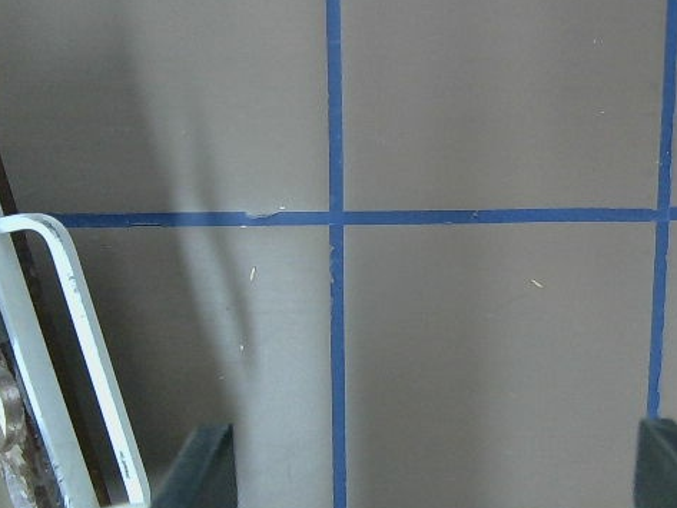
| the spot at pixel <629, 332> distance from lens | 479mm. |
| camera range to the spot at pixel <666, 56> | 458mm. |
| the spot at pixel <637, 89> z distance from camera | 461mm. |
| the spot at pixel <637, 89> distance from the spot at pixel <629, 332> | 175mm. |
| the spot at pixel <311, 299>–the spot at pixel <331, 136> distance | 115mm. |
